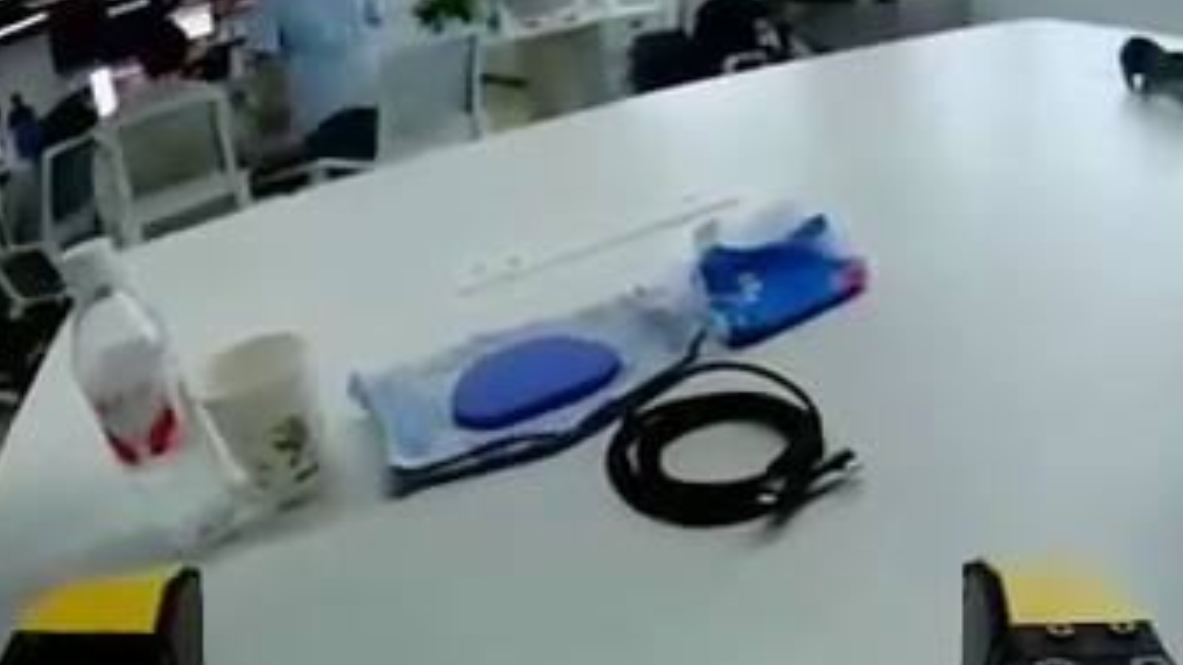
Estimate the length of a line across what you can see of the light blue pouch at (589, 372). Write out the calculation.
True size: about 20.4 cm
Edges: (381, 432), (704, 340)
Apparent size = sqrt((704 - 381)^2 + (432 - 340)^2) = 336 px
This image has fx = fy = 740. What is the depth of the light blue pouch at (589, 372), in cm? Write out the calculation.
Distance from the camera = focal length * true size / apparent size = 740 * 20.4 / 336 = 44.9 cm
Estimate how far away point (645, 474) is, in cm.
36.7
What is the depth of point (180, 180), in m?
2.010
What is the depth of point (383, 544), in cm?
35.5
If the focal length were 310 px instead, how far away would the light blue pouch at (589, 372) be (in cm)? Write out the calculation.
Distance from the camera = focal length * true size / apparent size = 310 * 20.4 / 336 = 18.8 cm
